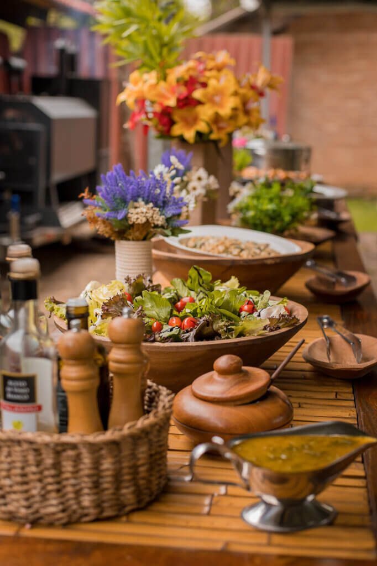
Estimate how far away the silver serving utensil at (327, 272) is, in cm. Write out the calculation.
Endpoints: (305, 264), (355, 282)
Actual size ~ 18.2 cm
Apparent size = sqrt((355 - 305)**2 + (282 - 264)**2) = 53 px
Focal length ~ 770 px
Distance from the camera = focal length * actual size / apparent size = 770 * 18.2 / 53 = 264.4 cm
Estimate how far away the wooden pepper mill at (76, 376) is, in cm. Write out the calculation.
Endpoints: (74, 329), (86, 435)
Actual size ~ 14.6 cm
Apparent size = sqrt((86 - 74)**2 + (435 - 329)**2) = 107 px
Distance from the camera = focal length * actual size / apparent size = 770 * 14.6 / 107 = 105.1 cm
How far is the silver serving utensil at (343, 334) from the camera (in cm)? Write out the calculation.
Endpoints: (318, 316), (360, 362)
Actual size ~ 14.9 cm
Apparent size = sqrt((360 - 318)**2 + (362 - 316)**2) = 62 px
Distance from the camera = focal length * actual size / apparent size = 770 * 14.9 / 62 = 185.0 cm
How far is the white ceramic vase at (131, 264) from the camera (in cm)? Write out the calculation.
Endpoints: (122, 240), (122, 283)
Actual size ~ 11.3 cm
Apparent size = 283 - 240 = 43 px
Distance from the camera = focal length * actual size / apparent size = 770 * 11.3 / 43 = 202.3 cm
